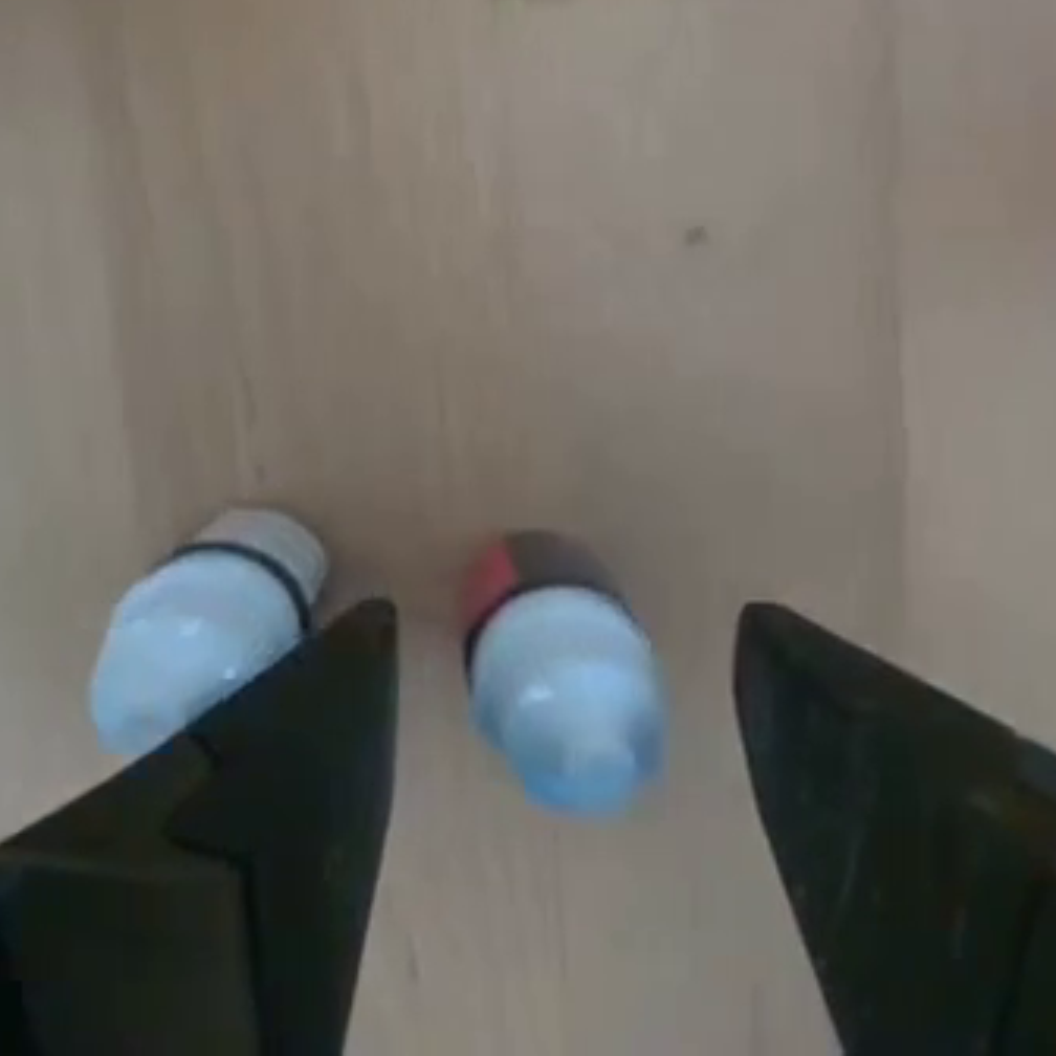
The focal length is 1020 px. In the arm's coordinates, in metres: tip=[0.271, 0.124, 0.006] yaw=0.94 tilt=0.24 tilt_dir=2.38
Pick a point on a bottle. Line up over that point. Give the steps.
Bottle: at (561, 661)
Spot straight below the gripper: (578, 664)
Gap right in the picture ≈ -0.004 m
Gap up in the picture ≈ 0.005 m
Picture right, in the arm's axes = (cos(yaw), sin(yaw)) = (cos(0.94), sin(0.94)) = (0.590, 0.808)
Picture up, in the arm's axes = (-sin(yaw), cos(yaw)) = (-0.808, 0.590)
Move = gap right × picture right + gap up × picture up = -0.004 × (0.590, 0.808) + 0.005 × (-0.808, 0.590) = (-0.006, 0.000) m
Goal = tip + move = (0.271, 0.124) + (-0.006, 0.000) = (0.265, 0.124) m
Length of the move = √((-0.006)² + 0.000²) = 0.006 m
Lined up already (within 0.02 m)? 0.006 < 0.02, so yes
